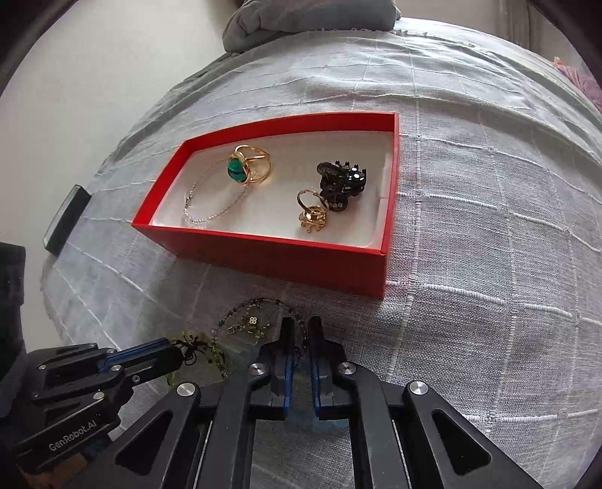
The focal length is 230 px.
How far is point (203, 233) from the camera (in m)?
0.11
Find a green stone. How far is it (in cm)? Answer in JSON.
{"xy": [237, 173], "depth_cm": 13.0}
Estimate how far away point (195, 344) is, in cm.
14.8
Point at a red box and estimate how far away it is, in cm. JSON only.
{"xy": [331, 265], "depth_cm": 9.8}
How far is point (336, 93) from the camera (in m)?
0.22
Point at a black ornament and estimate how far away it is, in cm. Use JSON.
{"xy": [341, 182], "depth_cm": 10.4}
